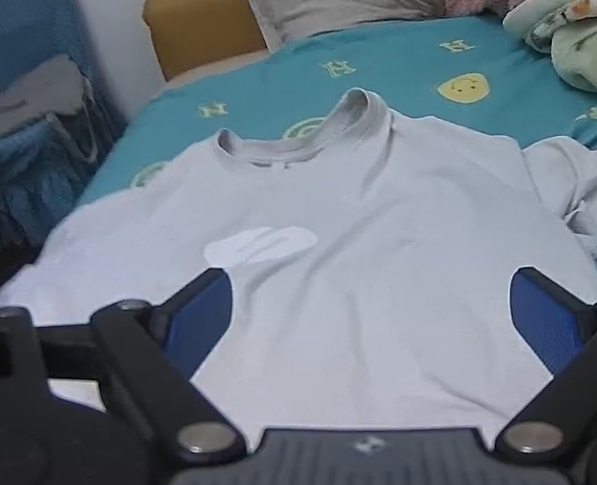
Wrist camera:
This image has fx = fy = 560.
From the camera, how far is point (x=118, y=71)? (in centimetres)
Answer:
About 129.3 centimetres
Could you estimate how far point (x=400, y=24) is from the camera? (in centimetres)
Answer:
About 87.8 centimetres
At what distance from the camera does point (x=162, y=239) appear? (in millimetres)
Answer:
About 536 millimetres
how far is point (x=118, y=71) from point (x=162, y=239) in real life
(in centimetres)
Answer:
About 91.8 centimetres
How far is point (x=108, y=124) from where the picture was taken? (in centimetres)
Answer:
About 124.4 centimetres
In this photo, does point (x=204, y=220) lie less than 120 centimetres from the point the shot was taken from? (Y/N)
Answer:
Y
